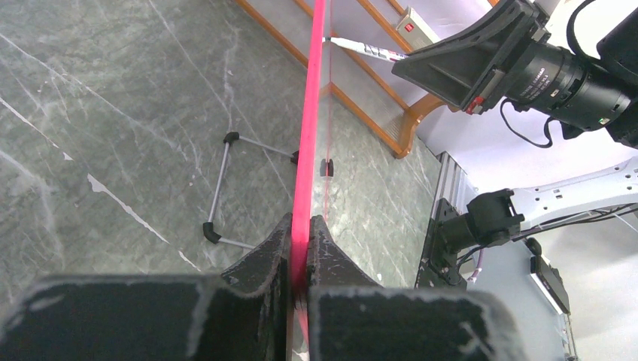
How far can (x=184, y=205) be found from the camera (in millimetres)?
355

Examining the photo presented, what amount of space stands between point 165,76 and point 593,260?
3.654 feet

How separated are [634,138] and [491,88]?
0.487 ft

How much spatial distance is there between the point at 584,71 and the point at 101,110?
0.474 m

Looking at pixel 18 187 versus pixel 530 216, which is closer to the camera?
pixel 18 187

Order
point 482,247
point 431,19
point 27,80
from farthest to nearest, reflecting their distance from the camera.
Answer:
point 431,19, point 482,247, point 27,80

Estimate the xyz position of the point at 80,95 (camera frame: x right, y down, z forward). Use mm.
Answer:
(-248, -91, 335)

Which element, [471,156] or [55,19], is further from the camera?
[471,156]

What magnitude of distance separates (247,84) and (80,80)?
0.707ft

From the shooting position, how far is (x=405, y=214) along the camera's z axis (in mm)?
616

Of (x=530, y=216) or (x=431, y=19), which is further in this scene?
(x=431, y=19)

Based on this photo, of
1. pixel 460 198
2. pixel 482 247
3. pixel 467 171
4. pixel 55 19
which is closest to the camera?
pixel 55 19

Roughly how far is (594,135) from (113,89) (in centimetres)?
90.0

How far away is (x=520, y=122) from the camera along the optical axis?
745mm

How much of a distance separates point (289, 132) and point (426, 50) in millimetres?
250

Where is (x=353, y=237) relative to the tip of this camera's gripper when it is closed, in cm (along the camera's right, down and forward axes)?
(6.2, 6.7, 35.4)

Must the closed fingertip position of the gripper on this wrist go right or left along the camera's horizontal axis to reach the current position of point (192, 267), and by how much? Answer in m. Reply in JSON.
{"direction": "left", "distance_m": 0.123}

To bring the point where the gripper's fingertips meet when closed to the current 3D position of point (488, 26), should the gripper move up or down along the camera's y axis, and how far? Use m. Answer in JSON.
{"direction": "up", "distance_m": 0.158}

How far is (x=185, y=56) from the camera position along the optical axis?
1.458 feet

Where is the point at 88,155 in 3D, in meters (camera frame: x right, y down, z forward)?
(-0.225, -0.027, 0.315)

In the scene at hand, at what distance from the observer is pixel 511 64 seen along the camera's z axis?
28.8 centimetres

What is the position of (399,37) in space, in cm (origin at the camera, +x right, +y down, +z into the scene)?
(14.4, -25.6, 56.9)

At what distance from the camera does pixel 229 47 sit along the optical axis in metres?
0.508

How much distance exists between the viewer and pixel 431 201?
2.296 ft

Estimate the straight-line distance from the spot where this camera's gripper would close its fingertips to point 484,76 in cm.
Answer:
25.2

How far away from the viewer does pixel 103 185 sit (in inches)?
12.33

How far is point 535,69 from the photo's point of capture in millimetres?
286
